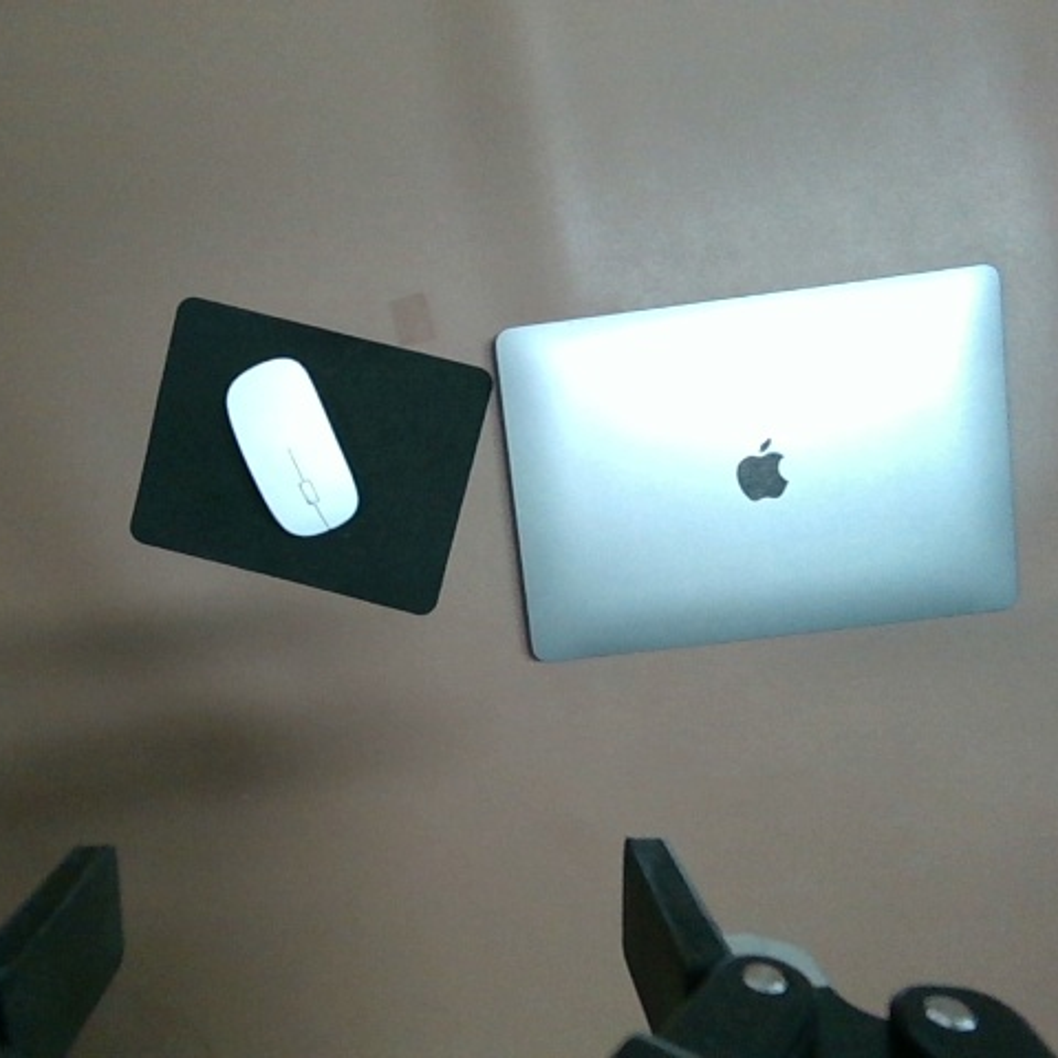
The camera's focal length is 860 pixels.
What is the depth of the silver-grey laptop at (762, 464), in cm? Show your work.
Actual span: about 30.2 cm
Edges: (514, 494), (1009, 435)
Span in pixels = sqrt((1009 - 514)^2 + (494 - 435)^2) = 499 px
Depth = focal length * actual span / span in pixels = 860 * 30.2 / 499 = 52.0 cm
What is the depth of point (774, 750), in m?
0.549
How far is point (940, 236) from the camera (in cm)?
50.9
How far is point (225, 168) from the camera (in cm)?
52.9
